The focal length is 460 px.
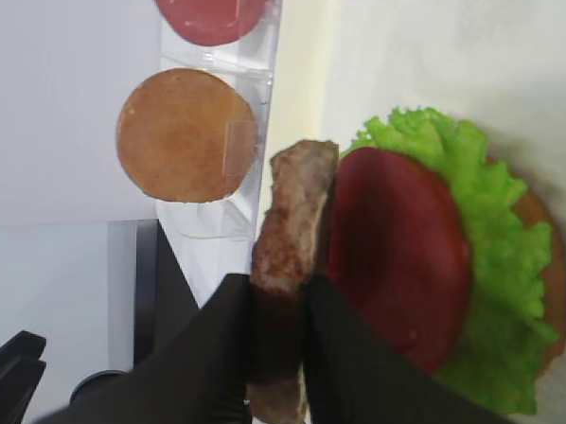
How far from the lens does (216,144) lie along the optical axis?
32.7cm

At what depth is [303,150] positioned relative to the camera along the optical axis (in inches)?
4.53

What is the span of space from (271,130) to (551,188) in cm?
16.2

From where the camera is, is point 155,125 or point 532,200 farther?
point 155,125

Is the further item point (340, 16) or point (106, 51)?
point (106, 51)

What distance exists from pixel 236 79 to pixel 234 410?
0.259m

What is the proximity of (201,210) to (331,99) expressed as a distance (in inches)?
11.77

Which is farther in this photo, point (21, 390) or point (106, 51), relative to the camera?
point (106, 51)

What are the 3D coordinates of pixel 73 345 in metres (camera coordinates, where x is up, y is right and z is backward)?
(-0.350, -0.549, -1.227)

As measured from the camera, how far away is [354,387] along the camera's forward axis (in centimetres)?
6.8

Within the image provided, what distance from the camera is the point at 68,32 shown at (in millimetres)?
666

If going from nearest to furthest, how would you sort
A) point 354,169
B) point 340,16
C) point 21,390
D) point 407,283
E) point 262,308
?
point 262,308
point 407,283
point 354,169
point 340,16
point 21,390

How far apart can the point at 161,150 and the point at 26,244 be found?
90.1cm

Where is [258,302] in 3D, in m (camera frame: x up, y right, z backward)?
(-0.021, -0.006, -0.109)

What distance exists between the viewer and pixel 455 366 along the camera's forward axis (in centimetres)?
14.5

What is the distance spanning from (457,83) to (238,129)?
186 millimetres

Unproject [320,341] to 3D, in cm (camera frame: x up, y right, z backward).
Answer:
(-2.5, 0.7, -9.0)

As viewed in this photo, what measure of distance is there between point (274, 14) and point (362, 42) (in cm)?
11.9

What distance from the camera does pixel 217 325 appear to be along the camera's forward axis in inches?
3.52

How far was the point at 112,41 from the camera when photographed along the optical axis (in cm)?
69.1

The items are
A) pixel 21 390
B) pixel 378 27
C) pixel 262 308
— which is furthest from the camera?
pixel 21 390

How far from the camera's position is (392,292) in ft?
0.520

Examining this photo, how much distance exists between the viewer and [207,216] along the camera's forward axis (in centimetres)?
49.2
